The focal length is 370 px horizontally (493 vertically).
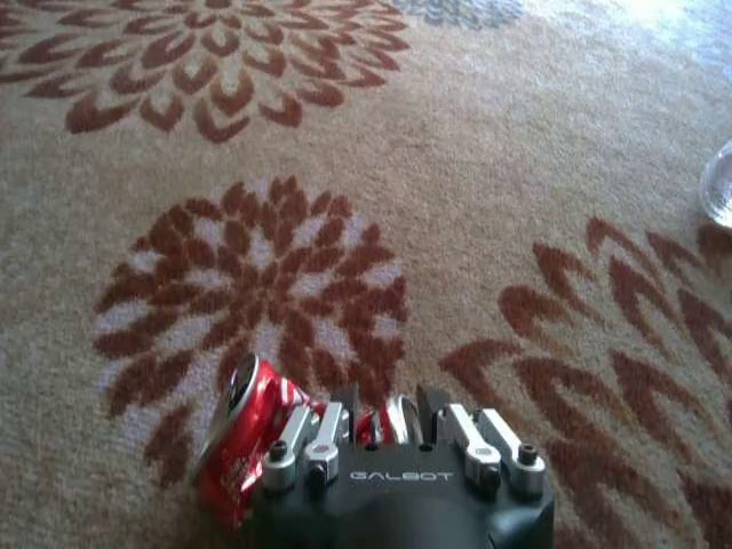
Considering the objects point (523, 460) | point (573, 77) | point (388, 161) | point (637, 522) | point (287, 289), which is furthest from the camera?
point (573, 77)

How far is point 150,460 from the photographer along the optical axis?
0.196 meters

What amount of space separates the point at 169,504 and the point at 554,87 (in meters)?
0.546

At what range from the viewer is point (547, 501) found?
11.7 cm

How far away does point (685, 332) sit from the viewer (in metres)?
0.280

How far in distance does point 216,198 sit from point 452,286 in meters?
0.202

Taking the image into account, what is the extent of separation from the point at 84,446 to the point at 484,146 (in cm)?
38.2

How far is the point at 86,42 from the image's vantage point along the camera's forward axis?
439 millimetres

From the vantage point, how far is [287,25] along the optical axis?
526mm

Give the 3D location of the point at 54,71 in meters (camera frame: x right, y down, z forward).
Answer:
(-0.336, -0.166, 0.397)

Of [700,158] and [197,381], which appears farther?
[700,158]

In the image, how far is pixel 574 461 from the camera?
8.53 inches

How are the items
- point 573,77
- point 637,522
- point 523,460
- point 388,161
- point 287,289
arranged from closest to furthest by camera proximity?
1. point 523,460
2. point 637,522
3. point 287,289
4. point 388,161
5. point 573,77

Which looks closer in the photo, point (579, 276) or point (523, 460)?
point (523, 460)

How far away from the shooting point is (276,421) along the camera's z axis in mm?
187

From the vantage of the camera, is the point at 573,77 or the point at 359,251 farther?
the point at 573,77

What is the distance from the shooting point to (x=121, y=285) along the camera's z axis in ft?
0.838

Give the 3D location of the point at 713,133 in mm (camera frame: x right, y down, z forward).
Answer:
(437, -138, 468)

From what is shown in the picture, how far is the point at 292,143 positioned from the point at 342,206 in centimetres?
8.7

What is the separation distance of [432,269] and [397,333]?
0.190ft

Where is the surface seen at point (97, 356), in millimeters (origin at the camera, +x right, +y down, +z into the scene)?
(-165, 35, 225)

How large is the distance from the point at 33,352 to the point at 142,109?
22.5cm

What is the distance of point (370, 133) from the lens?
390 mm
